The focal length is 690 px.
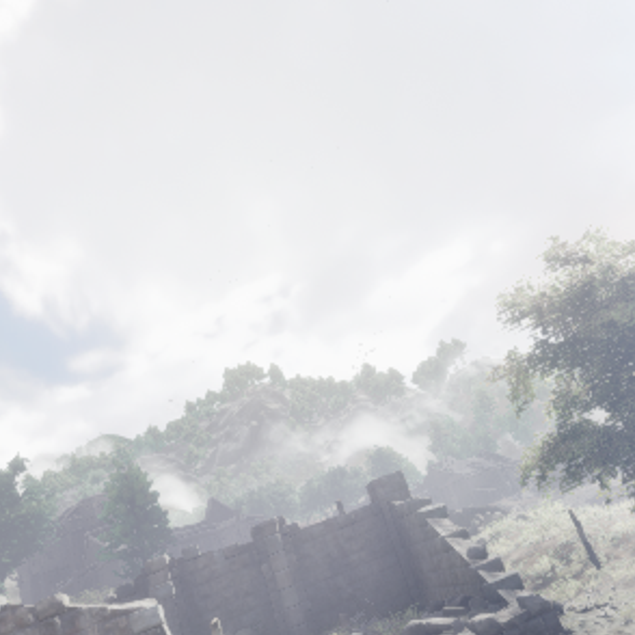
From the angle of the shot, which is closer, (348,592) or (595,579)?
(595,579)

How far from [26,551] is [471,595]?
1787 inches

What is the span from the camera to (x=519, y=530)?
104ft

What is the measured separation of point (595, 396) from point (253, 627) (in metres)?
14.7

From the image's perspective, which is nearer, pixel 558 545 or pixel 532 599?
pixel 532 599

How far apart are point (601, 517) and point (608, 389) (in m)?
12.9

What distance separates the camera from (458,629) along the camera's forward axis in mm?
18625

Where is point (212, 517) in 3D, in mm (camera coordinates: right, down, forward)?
(-11685, 21409, 76841)

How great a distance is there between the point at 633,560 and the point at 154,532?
2683cm

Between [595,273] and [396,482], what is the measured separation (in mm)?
14036

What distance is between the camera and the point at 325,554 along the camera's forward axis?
1066 inches

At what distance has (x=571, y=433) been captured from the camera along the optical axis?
62.9 ft

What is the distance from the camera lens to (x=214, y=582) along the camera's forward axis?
2622cm

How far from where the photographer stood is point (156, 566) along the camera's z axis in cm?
2511

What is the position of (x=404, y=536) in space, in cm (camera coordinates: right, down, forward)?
(306, 790, 2645)

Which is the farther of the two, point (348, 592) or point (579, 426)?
point (348, 592)

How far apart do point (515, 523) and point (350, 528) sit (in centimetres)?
1377

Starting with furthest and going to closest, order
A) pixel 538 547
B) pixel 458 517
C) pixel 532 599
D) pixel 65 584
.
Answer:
pixel 65 584 > pixel 458 517 > pixel 538 547 > pixel 532 599

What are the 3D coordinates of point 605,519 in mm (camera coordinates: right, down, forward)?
(11057, 7717, 28596)

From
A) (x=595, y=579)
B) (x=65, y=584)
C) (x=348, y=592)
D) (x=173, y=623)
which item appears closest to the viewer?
(x=595, y=579)

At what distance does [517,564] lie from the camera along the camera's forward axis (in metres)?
28.6

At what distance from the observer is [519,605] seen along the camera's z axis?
729 inches

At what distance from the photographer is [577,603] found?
21.8 m
